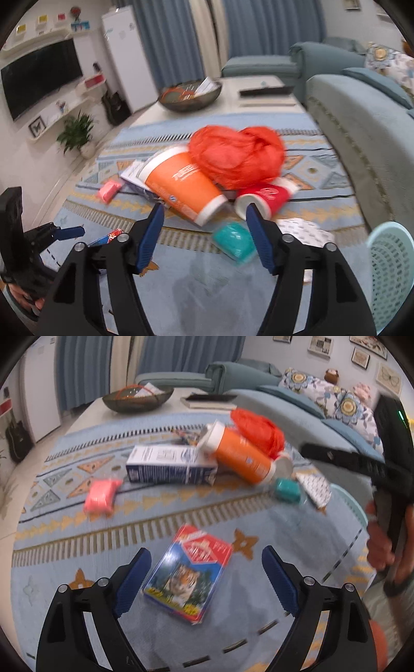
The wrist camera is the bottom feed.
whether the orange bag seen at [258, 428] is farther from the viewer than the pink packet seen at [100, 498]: Yes
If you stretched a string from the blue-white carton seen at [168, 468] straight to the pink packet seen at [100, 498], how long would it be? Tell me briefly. Just about 101 millimetres.
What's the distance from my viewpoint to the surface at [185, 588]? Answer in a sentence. The depth is 128 millimetres.
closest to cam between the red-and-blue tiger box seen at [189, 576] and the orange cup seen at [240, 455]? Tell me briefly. The red-and-blue tiger box.
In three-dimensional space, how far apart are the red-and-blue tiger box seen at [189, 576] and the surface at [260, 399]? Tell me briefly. About 1171 millimetres.
